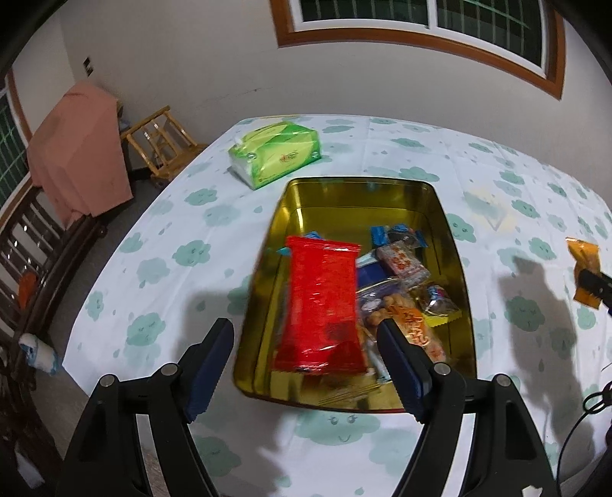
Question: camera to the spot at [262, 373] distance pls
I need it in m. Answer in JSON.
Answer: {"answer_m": 0.186}

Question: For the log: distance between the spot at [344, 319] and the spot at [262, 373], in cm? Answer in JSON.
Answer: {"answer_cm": 9.2}

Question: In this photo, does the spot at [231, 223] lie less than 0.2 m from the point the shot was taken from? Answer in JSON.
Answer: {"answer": false}

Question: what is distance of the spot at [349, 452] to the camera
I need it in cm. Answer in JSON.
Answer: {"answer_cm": 13.9}

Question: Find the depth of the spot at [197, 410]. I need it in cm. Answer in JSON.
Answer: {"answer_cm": 6.2}

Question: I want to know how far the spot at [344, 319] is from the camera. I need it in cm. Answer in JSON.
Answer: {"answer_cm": 15.4}

